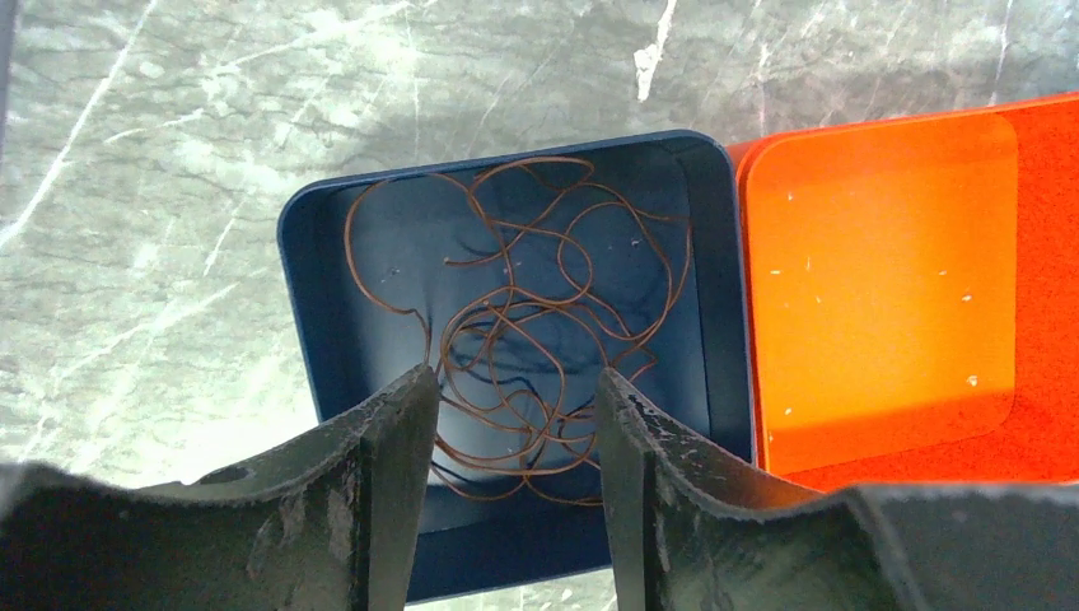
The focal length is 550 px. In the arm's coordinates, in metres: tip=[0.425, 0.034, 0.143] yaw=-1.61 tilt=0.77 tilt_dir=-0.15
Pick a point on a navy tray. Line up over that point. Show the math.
Navy tray: at (522, 540)
Spot straight below the gripper: (499, 311)
Error right in the image ≈ 0.010 m
Error up in the image ≈ -0.114 m
Image right, in the arm's axes = (cos(yaw), sin(yaw)) = (cos(-1.61), sin(-1.61)) = (-0.039, -0.999)
Image up, in the arm's axes = (-sin(yaw), cos(yaw)) = (0.999, -0.039)
Move = error right * image right + error up * image up = 0.010 * (-0.039, -0.999) + (-0.114) * (0.999, -0.039) = (-0.114, -0.006) m
Target = tip + move = (0.425, 0.034) + (-0.114, -0.006) = (0.311, 0.028) m
Distance to move = sqrt((-0.114)^2 + (-0.006)^2) = 0.114 m
Lined up before moving (within 0.02 m)? 0.114 >= 0.02, so no
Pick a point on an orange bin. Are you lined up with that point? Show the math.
Orange bin: at (911, 213)
Spot straight below the gripper: (499, 311)
Error right in the image ≈ 0.220 m
Error up in the image ≈ 0.053 m
Image right, in the arm's axes = (cos(yaw), sin(yaw)) = (cos(-1.61), sin(-1.61)) = (-0.039, -0.999)
Image up, in the arm's axes = (-sin(yaw), cos(yaw)) = (0.999, -0.039)
Move = error right * image right + error up * image up = 0.220 * (-0.039, -0.999) + 0.053 * (0.999, -0.039) = (0.044, -0.222) m
Target = tip + move = (0.425, 0.034) + (0.044, -0.222) = (0.469, -0.188) m
Distance to move = sqrt(0.044^2 + (-0.222)^2) = 0.226 m
Lined up (within 0.02 m)? 0.226 >= 0.02, so no
